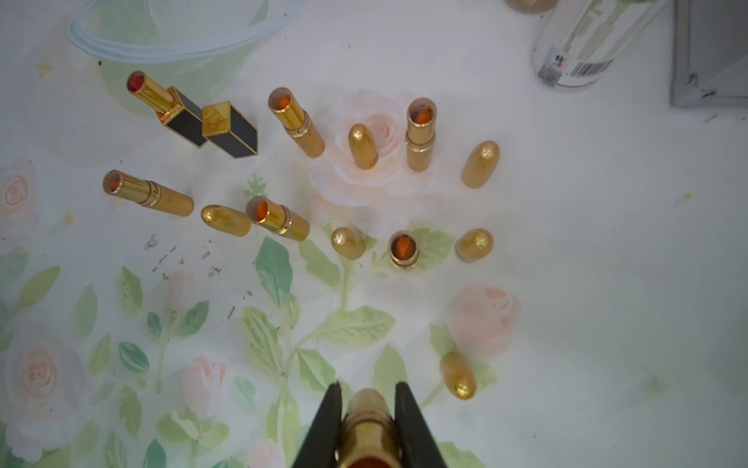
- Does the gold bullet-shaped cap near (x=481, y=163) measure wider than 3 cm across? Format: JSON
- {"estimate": false}
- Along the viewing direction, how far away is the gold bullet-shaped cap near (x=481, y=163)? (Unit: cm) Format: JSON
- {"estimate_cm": 16.5}
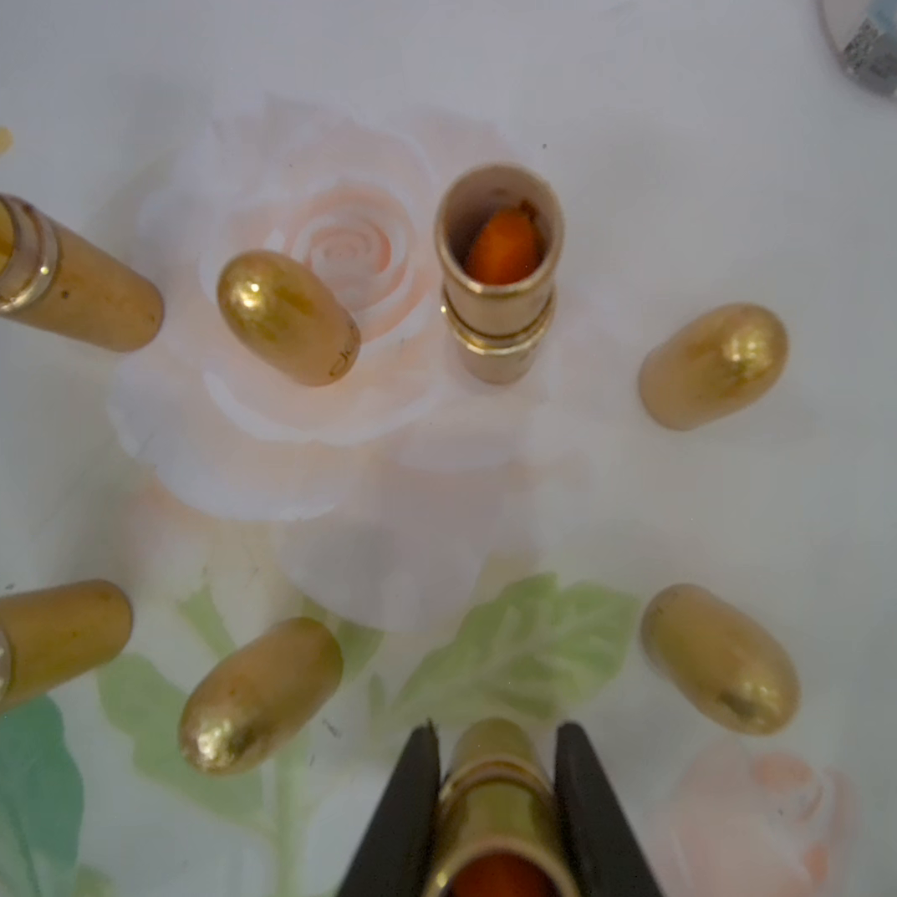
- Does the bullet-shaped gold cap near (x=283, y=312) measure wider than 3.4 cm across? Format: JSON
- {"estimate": false}
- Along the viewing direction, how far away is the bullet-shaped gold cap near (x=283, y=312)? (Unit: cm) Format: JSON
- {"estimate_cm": 9.7}
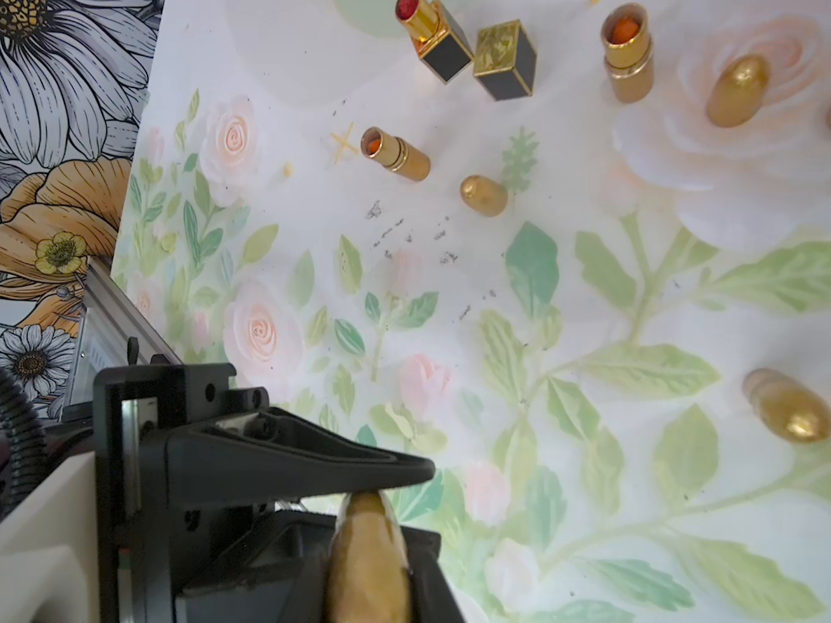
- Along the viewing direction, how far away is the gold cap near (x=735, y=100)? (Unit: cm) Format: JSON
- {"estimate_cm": 18.2}
